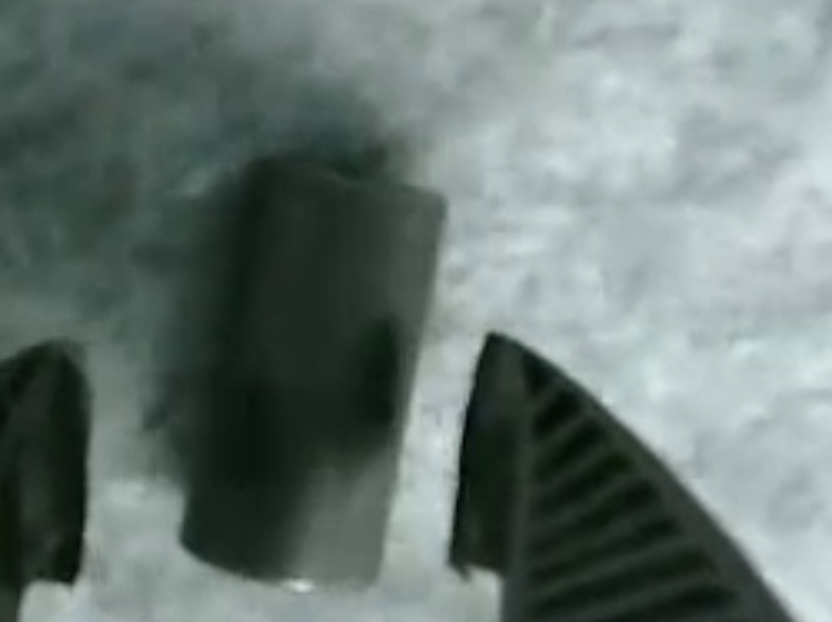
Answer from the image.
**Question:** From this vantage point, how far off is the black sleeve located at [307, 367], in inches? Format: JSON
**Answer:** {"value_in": 4.8}

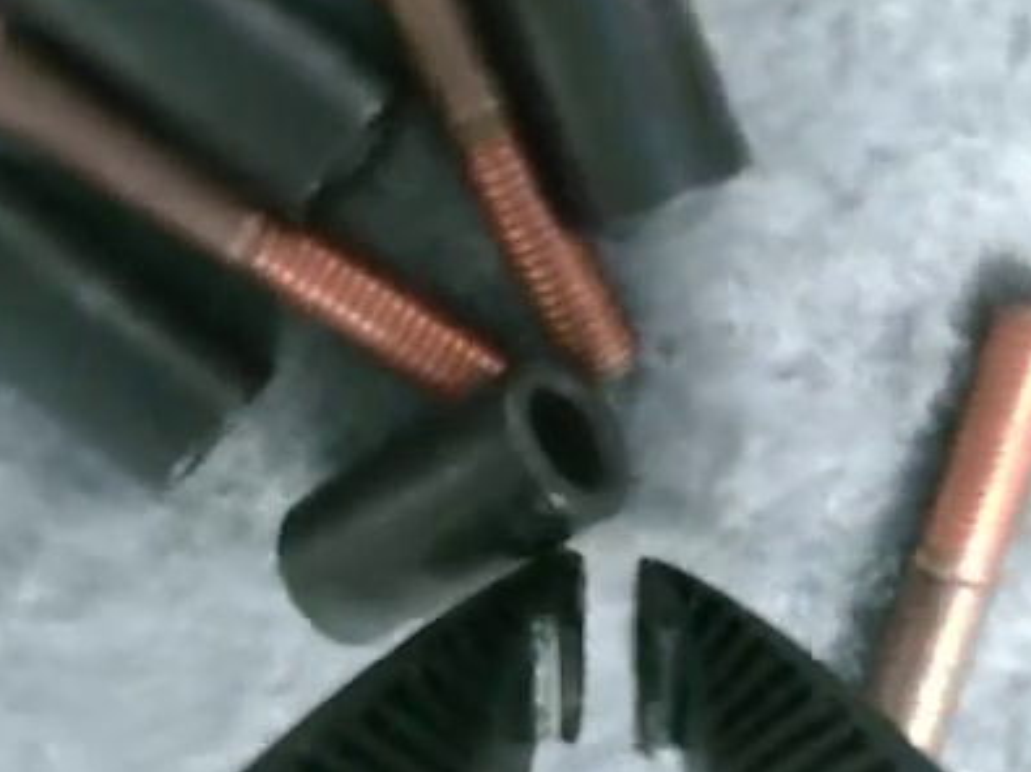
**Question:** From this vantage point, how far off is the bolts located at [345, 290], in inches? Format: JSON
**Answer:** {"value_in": 4.6}

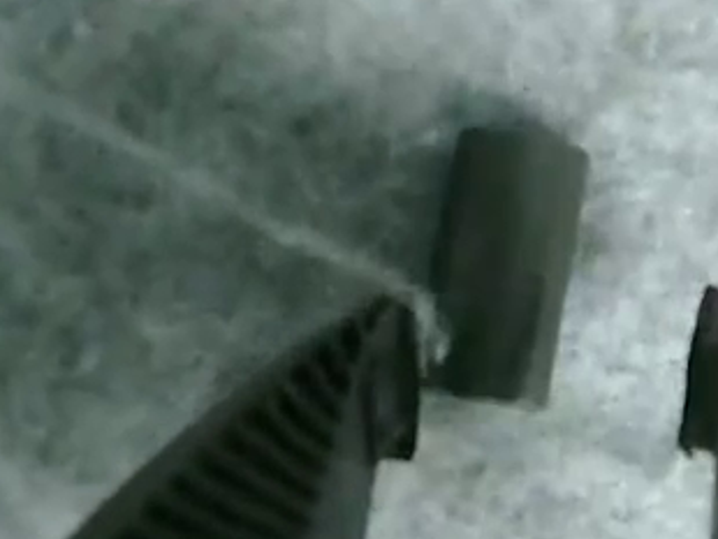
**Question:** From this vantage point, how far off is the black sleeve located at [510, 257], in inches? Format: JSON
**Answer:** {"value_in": 5.1}

